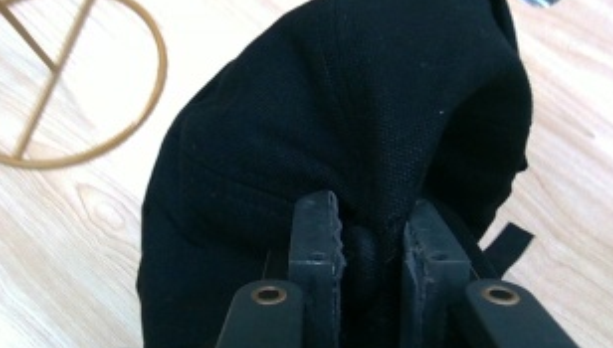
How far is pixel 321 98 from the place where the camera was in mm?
115

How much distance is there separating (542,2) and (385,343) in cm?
38.7

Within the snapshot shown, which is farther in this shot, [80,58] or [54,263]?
[80,58]

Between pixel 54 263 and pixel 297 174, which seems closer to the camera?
pixel 297 174

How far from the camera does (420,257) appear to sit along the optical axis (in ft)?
0.256

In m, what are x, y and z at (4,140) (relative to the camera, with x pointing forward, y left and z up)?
(0.315, 0.213, 0.024)

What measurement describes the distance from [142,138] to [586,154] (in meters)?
0.333

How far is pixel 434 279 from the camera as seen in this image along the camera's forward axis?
0.074 meters

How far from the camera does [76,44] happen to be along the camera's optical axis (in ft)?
1.134

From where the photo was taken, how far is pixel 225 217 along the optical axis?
0.405 feet

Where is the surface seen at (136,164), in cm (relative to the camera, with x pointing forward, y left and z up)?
(31.1, 12.0, 0.7)

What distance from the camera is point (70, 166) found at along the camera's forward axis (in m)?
0.309

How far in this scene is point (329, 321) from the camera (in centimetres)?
7.8

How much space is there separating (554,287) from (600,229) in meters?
0.059

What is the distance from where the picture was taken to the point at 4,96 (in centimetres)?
32.8

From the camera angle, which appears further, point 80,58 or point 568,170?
point 80,58

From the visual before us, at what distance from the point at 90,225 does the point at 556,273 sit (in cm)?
32.1

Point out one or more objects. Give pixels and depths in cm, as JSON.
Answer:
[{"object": "cap", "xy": [341, 100], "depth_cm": 11.0}]
